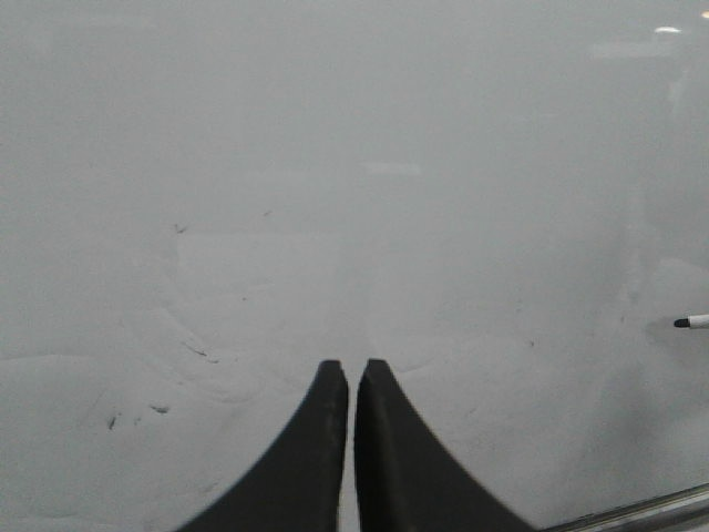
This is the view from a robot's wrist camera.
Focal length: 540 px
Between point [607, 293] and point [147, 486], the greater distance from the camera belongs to point [607, 293].
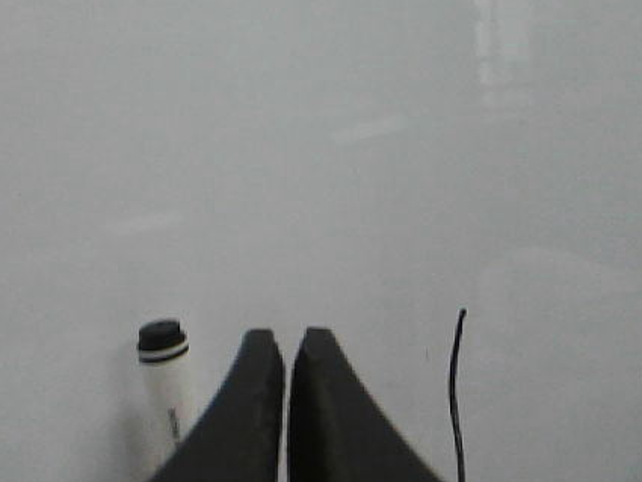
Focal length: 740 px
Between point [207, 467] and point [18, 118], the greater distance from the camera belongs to point [18, 118].
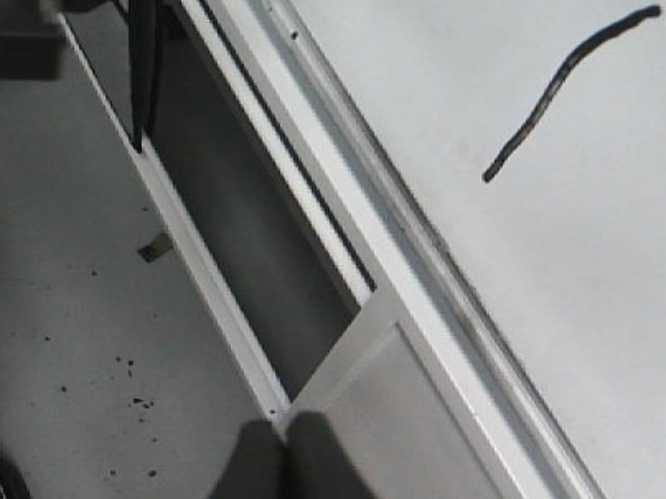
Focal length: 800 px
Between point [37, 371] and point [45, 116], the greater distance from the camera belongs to point [45, 116].
